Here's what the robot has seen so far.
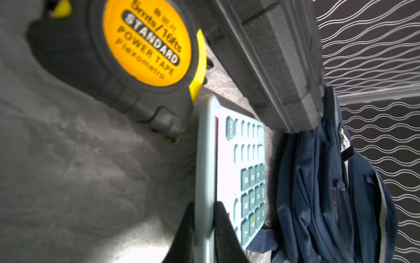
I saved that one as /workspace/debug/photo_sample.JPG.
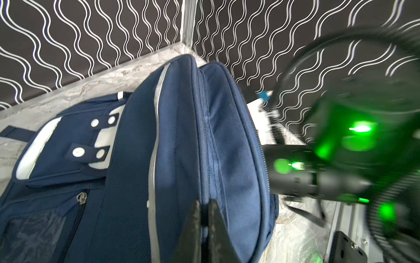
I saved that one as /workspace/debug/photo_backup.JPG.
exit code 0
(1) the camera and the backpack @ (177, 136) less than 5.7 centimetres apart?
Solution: no
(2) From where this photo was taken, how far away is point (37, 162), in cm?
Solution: 22.3 centimetres
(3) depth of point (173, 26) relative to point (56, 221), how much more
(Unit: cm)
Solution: 36.4 centimetres
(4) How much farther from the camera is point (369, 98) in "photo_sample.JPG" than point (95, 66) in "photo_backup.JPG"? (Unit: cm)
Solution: 20.1 centimetres
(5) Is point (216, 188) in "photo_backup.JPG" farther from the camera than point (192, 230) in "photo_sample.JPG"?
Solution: yes
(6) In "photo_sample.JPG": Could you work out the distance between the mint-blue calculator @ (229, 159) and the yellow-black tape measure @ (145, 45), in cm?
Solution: 8.2 centimetres
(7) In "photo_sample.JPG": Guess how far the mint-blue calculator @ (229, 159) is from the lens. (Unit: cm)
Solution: 10.7 centimetres
